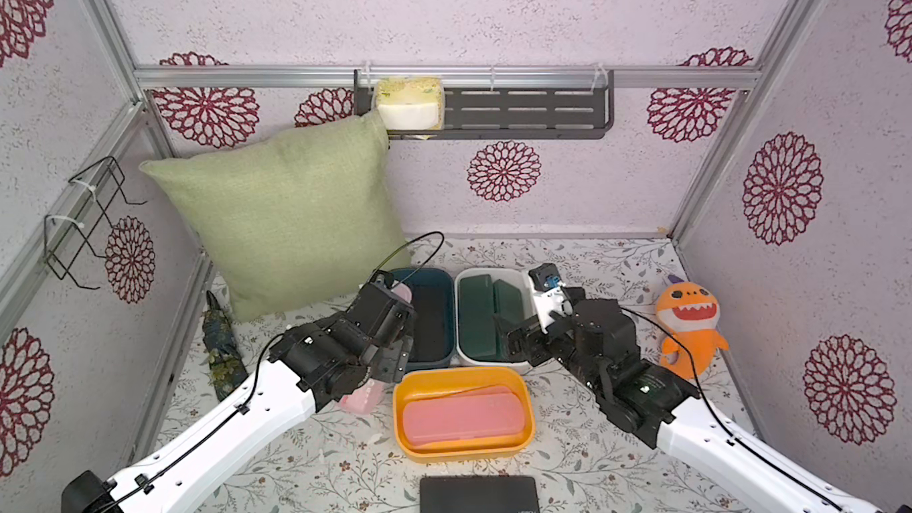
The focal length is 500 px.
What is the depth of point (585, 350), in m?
0.597
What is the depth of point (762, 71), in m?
0.935
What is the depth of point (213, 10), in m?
0.871
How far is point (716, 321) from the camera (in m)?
1.002
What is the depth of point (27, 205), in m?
0.715
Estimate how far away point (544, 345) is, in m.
0.695
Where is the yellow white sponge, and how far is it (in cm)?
(404, 102), 91.7 cm
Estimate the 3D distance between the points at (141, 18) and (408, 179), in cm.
58.8
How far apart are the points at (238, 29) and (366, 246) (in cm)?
45.4
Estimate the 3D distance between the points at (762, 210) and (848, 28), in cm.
32.9
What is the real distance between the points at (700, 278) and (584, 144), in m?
0.431
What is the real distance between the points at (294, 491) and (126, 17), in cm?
87.8
